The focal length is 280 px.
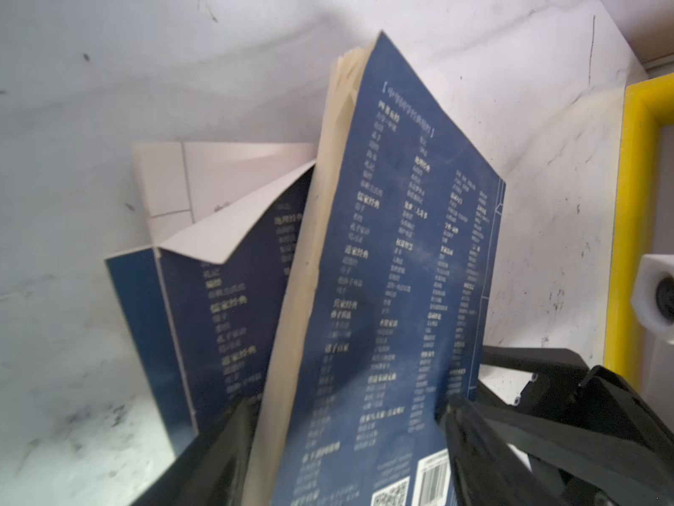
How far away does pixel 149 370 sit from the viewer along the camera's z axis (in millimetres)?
91

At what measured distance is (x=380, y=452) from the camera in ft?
0.371

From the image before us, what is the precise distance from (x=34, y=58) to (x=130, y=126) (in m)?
0.024

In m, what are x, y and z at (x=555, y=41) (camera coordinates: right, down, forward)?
(0.202, -0.182, 0.249)

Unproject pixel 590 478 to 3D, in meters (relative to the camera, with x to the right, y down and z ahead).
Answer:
(0.100, 0.083, 0.107)

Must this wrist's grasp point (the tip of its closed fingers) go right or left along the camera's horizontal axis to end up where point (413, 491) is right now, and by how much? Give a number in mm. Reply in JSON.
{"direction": "right", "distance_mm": 31}

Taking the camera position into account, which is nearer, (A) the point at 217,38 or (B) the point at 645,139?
(A) the point at 217,38

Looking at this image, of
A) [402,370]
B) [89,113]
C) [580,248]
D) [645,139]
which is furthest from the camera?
[645,139]

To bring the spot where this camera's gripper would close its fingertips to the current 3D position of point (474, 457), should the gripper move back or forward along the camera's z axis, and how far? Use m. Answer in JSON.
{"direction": "back", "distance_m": 0.021}

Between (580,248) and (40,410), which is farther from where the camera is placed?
(580,248)

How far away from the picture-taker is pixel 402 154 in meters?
0.103

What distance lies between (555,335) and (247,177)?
0.351 m

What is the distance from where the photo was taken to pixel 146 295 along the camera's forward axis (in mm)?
89

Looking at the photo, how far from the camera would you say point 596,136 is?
0.326 metres

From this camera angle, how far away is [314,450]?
0.094 meters

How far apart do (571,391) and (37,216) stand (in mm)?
249

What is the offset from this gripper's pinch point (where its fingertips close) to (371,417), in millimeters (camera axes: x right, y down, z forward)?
(9, 8, 13)

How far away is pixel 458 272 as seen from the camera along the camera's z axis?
134 millimetres

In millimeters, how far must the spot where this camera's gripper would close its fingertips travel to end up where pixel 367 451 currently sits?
26

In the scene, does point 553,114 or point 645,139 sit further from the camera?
point 645,139

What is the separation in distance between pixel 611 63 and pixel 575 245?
0.229 metres

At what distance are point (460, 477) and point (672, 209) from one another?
2.291 ft

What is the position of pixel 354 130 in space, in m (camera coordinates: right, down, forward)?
(0.006, -0.036, 0.089)

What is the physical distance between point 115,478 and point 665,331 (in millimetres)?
227

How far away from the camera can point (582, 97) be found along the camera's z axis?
295mm

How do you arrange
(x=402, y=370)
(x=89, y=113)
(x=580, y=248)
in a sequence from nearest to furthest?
(x=89, y=113), (x=402, y=370), (x=580, y=248)

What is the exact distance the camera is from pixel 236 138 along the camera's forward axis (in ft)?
0.359
